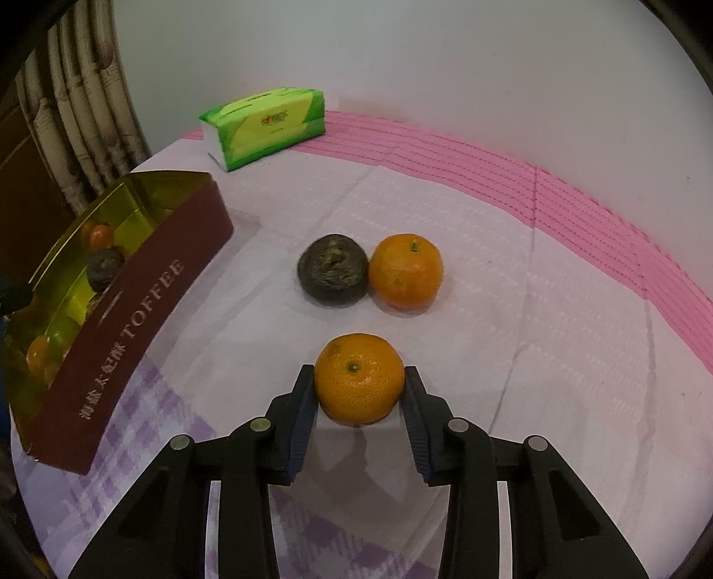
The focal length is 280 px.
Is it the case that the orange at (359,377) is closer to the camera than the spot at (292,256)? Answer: Yep
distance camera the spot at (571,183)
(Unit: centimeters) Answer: 24.3 cm
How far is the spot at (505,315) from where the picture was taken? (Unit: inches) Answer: 5.8 in
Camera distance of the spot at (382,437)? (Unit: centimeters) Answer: 11.2 cm
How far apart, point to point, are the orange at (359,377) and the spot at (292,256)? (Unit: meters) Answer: 0.105 m
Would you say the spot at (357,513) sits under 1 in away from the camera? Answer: Nope
